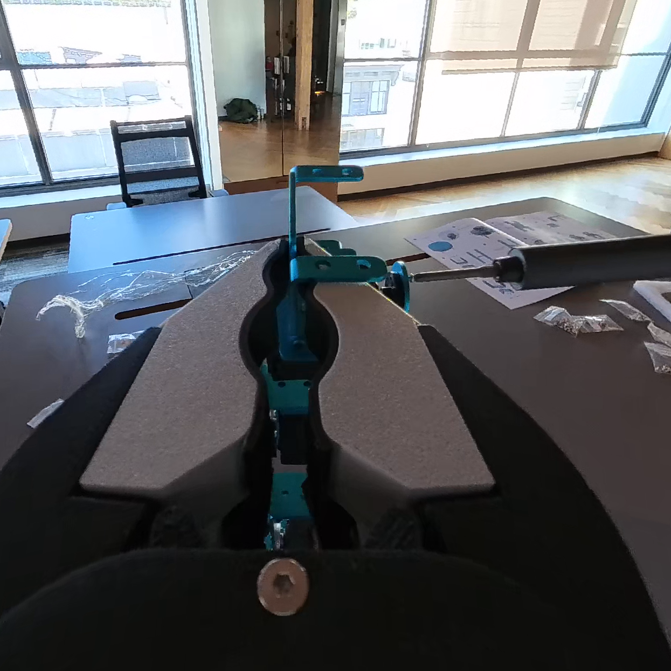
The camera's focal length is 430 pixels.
**How far are the screwdriver at (591,259) and the surface at (272,263) from each other?**
0.4 ft

**How do the surface at (8,147) and the screwdriver at (591,259) compare, which is closer to the camera?**
the screwdriver at (591,259)

**Depth to the surface at (281,141), please.**
10.0 ft

**Find the depth of the surface at (130,4).**
8.6 ft

**Any idea how far the surface at (130,4) is from the surface at (432,178)?**
9.9 ft

